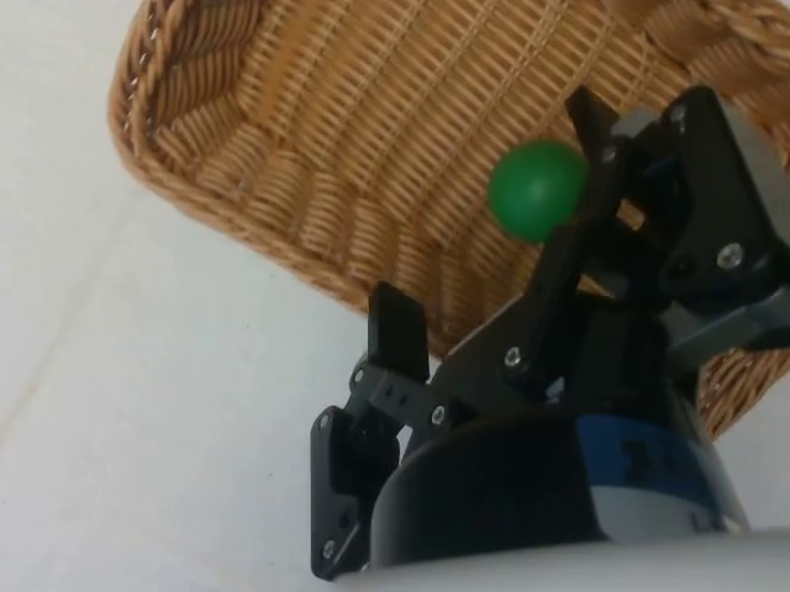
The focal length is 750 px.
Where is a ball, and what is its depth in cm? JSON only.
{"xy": [537, 188], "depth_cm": 30.8}
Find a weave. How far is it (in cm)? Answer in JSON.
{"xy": [310, 122], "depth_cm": 34.3}
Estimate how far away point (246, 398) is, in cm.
43.3
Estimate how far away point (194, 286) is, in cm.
40.0
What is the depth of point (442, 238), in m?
0.365
